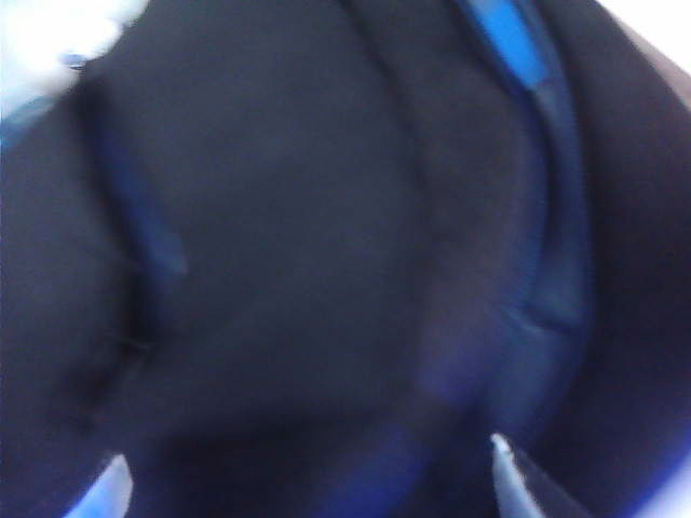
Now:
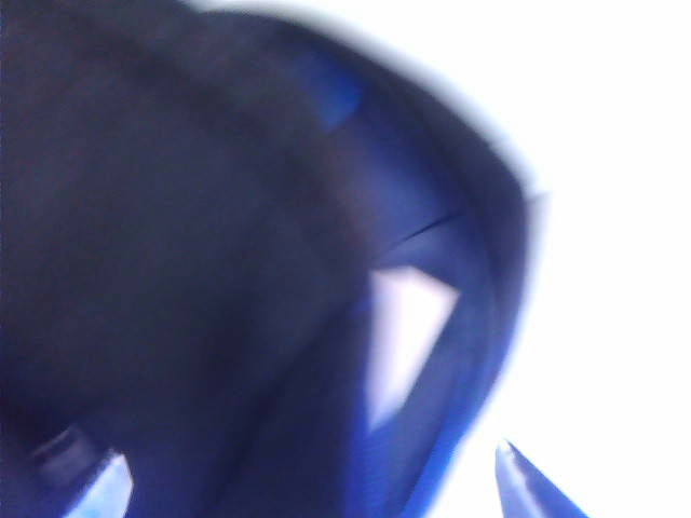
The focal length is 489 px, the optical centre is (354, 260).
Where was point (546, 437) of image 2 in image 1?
out of view
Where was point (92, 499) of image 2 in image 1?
on the gripper
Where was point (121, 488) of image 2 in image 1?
on the gripper
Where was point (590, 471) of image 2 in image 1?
out of view
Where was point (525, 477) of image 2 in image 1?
on the gripper
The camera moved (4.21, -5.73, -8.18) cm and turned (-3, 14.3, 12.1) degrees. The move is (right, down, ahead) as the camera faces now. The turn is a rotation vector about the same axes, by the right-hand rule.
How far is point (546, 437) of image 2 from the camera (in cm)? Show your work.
Match in image 1: out of view, so can't triangulate
Depth ~ 30.3 cm
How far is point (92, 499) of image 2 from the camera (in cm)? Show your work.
Match in image 1: it moves with the camera, so can't triangulate
Depth ~ 8.2 cm
